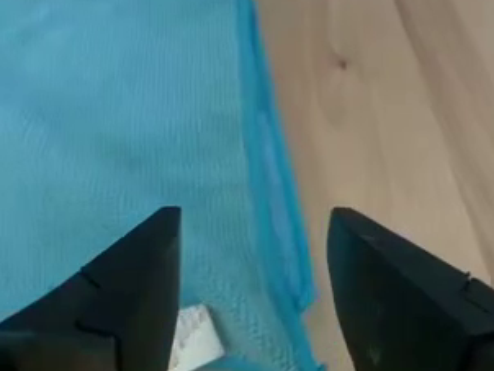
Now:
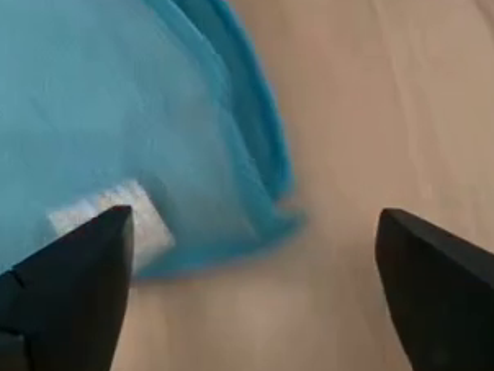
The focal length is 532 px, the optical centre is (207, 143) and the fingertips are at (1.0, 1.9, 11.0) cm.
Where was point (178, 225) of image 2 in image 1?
[228, 340]
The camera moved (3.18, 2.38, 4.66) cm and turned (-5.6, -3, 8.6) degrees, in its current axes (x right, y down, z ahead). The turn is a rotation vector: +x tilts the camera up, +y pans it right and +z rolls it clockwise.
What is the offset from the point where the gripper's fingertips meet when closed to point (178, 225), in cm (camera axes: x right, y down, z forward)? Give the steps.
Same point in image 1: (228, 340)
Lens distortion: small
Without the rotation = (228, 340) rotated by (5.6, 3, -8.6) degrees = (280, 277)
Shift in x = 280 − 178 = 102 px
Pixels from centre = 280 − 207 = 73 px
Depth = (focal length × move right − pixels from centre × move ahead) ÷ shift = (532 × 3.18 − 73 × 4.66) ÷ 102 = (1691.76 − 340.18) ÷ 102 = 1351.58 ÷ 102 = 13.3 cm
Right of the camera = (x − centre x) × depth ÷ focal length = (178 − 207) × 13.3 ÷ 532 = -0.7 cm
Down from the camera = (y − centre y) × depth ÷ focal length = (225 − 143) × 13.3 ÷ 532 = 2.1 cm
Offset = (right, down, depth) − fingertips = (-0.7, 2.1, 13.3) − (1.0, 1.9, 11.0) = (-1.7, 0.2, 2.3) cm
Between the fingers? no
